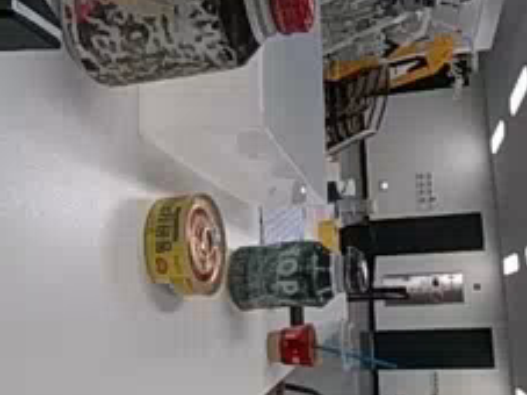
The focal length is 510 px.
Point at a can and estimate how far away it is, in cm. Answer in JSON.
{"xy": [184, 226], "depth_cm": 46.4}
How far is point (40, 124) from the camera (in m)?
0.344
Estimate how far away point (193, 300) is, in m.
0.613
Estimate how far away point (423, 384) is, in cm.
1070.5
